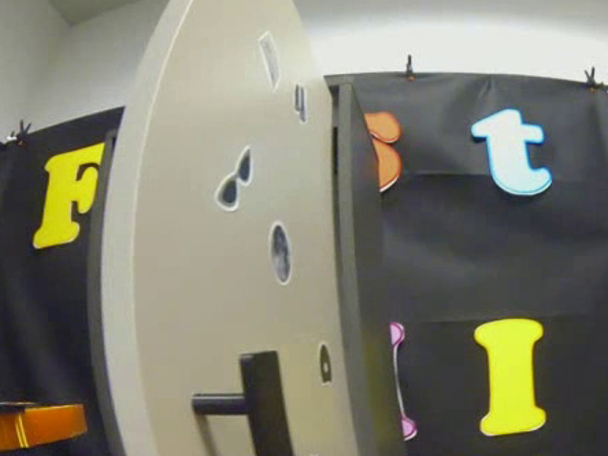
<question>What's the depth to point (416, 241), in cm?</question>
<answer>The estimated depth of point (416, 241) from the camera is 90.9 cm.</answer>
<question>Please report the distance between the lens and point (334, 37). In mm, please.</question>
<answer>The z-distance from the camera to point (334, 37) is 1221 mm.</answer>
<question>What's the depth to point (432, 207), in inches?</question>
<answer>Along the camera's viewing axis, point (432, 207) is 36.2 in out.</answer>
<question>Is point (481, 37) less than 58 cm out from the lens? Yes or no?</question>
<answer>no</answer>
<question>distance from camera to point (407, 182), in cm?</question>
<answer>The depth of point (407, 182) is 93.7 cm.</answer>
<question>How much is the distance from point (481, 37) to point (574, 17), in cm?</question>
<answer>The Euclidean distance from point (481, 37) to point (574, 17) measures 36.3 cm.</answer>
